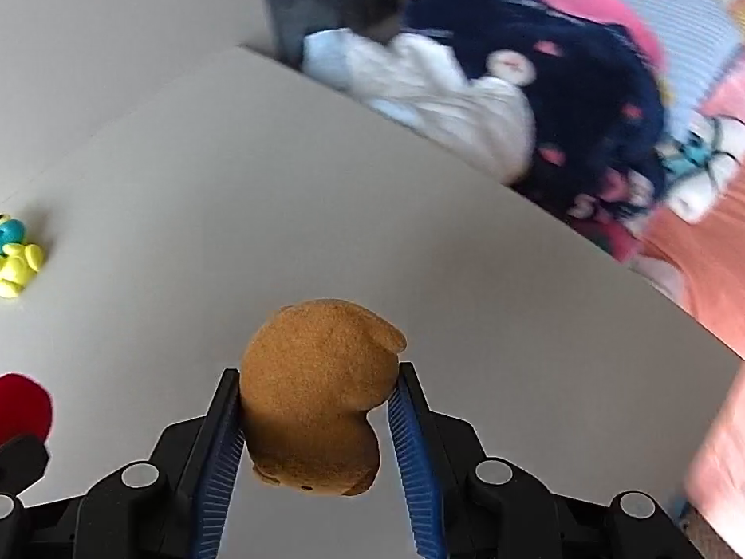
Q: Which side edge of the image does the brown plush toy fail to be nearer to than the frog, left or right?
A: Left.
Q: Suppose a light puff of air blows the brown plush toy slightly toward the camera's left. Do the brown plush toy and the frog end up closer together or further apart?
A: Closer together.
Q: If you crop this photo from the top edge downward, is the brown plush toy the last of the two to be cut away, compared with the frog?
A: Yes.
